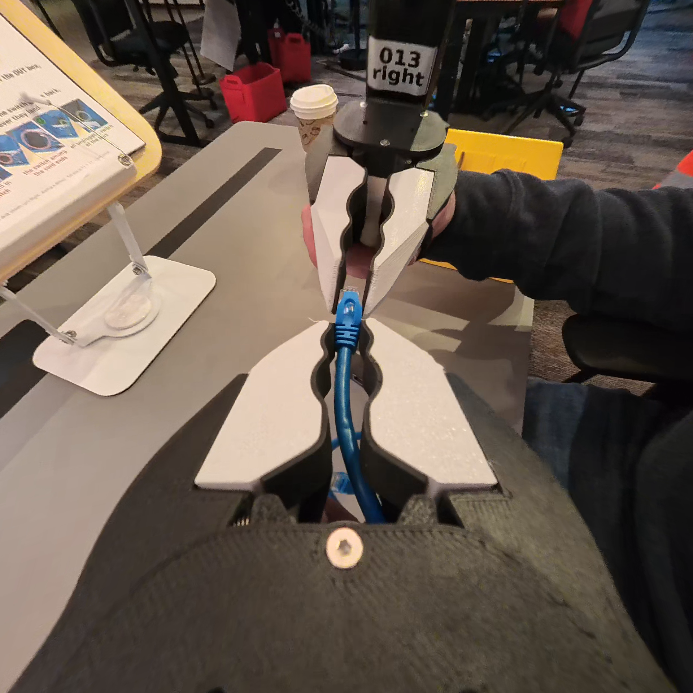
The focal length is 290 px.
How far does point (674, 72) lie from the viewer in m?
2.522

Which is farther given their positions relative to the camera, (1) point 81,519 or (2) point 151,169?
(2) point 151,169

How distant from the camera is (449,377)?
0.301 ft

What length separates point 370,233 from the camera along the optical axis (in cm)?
21.3

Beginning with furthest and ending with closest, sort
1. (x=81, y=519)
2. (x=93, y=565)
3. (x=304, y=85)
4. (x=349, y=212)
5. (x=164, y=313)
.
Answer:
1. (x=304, y=85)
2. (x=164, y=313)
3. (x=81, y=519)
4. (x=349, y=212)
5. (x=93, y=565)

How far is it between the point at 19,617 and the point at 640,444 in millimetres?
589

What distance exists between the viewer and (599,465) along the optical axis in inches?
11.19

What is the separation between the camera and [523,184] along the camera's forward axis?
26.4 centimetres

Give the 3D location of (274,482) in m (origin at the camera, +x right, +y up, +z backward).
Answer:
(-0.016, -0.030, -0.064)

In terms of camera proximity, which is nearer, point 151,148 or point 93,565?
point 93,565

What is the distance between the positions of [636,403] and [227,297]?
1.735 feet

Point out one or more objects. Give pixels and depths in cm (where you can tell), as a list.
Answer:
- plug [348, 304]: 14.0 cm
- paper cup [315, 112]: 54.1 cm
- blue ethernet cord [347, 397]
- grey table [225, 232]: 52.5 cm
- white stand [123, 318]: 41.1 cm

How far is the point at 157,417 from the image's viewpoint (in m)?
0.343

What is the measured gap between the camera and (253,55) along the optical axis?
100.62 inches

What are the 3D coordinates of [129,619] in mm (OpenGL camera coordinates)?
(-31, -39, -42)

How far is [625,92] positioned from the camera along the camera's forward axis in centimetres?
236.4

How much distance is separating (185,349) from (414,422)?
1.294 ft

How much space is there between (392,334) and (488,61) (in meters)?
3.129
